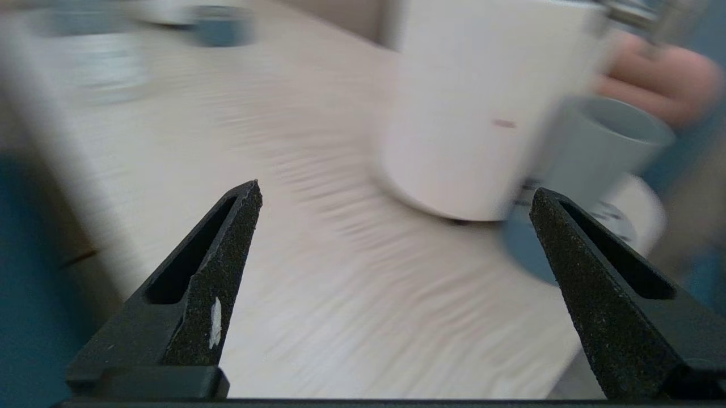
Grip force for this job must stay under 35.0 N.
Q: How much distance separates the camera from the cup near (595, 147)? Tell me briefly.
A: Approximately 31.6 centimetres.
Q: What depth does the camera see the spot at (340, 63) at? Tell me briefly.
A: 79.3 centimetres from the camera.
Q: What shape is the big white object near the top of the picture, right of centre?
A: It is roughly cylindrical, with a rounded base.
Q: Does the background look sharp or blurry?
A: Quite blurry
Q: What distance is the spot at (395, 343) from the camera at? Tell me briefly.
A: That's 31.4 centimetres.
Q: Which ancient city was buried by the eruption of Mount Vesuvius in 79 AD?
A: Pompeii
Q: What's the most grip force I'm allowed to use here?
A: Under 35.0 N
Q: How far away does the spot at (434, 52) sit from the point where this was shot? Tell me briefly.
A: Estimated at 33.8 centimetres.
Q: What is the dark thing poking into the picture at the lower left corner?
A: It is a black gripper finger.
